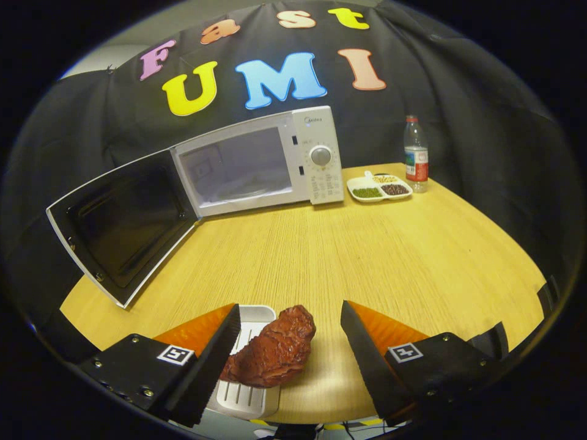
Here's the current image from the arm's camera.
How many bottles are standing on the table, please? There is one bottle on the table.
In this image, which is closer: the divided dish seen at (378, 187) or the surface at (213, 323)? The surface at (213, 323)
Where along the depth axis is the bottle seen at (416, 153), counting from the camera? No need to be exact. 15 in
the microwave seen at (261, 162) further than 20 in from cam
Yes or no? No
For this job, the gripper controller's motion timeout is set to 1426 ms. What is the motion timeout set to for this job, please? 1426 ms
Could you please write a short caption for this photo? A gripper reaches towards a reddish-brown, meat-like item on a wooden table with an open appliance behind it.
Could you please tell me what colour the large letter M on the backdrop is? The large letter M is blue.
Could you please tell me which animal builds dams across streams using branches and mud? The beaver
